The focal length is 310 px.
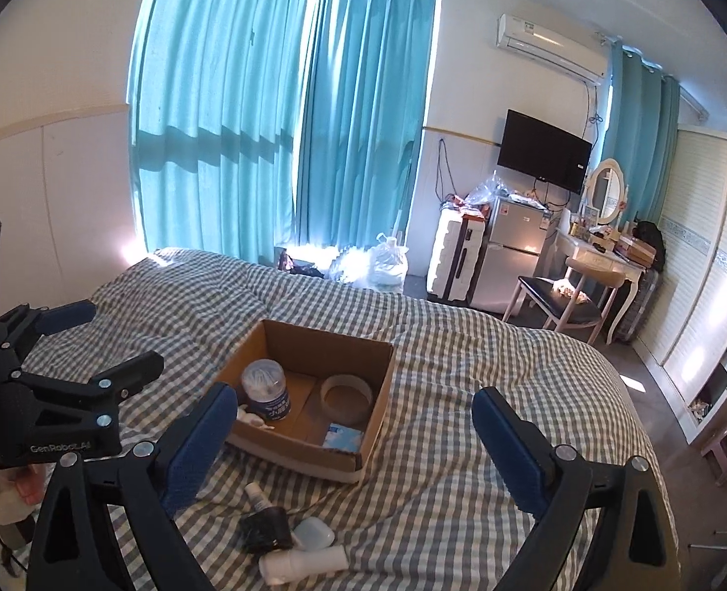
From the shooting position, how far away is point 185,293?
583 millimetres

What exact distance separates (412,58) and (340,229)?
5.087 ft

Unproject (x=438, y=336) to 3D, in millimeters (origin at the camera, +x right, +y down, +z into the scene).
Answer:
(157, 86, 625)

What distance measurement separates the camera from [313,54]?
1764 mm

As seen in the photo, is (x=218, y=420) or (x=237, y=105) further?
(x=237, y=105)

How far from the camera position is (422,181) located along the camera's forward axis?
2154mm

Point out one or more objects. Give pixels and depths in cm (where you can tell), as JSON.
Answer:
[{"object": "pale case", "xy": [313, 533], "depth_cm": 28.4}, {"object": "white bottle", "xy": [302, 560], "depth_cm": 23.9}, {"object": "cardboard box", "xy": [381, 404], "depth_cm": 37.6}, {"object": "cotton-swab jar", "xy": [266, 389], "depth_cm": 39.5}, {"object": "white tape ring", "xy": [346, 395]}, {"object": "blue tissue pack", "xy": [342, 436], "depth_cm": 39.9}]

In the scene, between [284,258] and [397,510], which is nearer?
[397,510]

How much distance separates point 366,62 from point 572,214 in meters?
1.906

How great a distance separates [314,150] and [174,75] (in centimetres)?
147.3

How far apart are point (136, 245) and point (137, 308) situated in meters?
0.484

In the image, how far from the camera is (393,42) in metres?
1.709

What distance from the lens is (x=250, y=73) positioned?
125.4cm

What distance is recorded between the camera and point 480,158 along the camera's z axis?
196.2 cm

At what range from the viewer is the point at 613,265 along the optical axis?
137.7 cm

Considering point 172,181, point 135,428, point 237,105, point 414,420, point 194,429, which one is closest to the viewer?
point 194,429

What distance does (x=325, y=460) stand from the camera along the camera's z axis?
0.311 meters

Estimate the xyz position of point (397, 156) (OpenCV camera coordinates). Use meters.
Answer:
(0.266, -1.079, 2.183)
